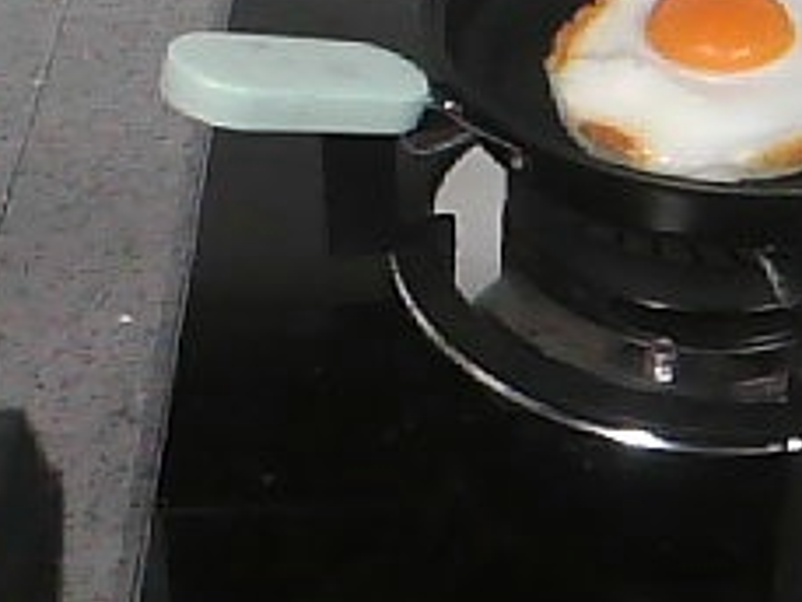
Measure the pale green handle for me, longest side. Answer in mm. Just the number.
62
